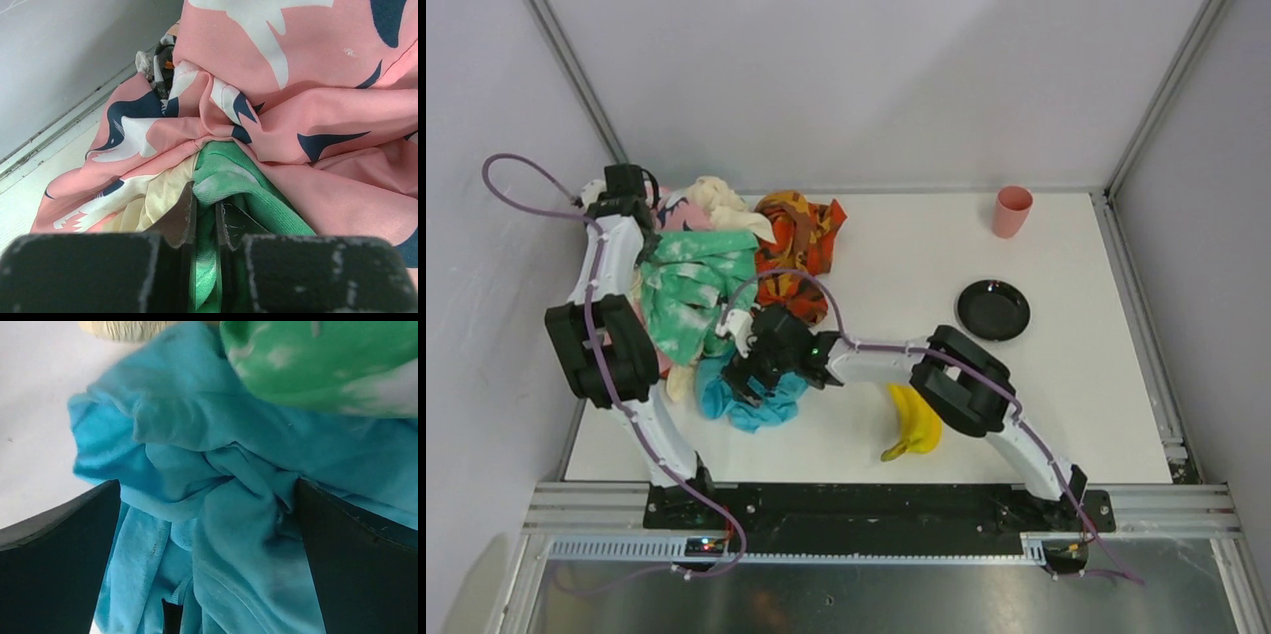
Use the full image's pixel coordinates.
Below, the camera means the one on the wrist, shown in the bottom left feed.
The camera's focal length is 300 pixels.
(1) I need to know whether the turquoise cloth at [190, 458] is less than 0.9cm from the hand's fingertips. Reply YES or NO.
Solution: NO
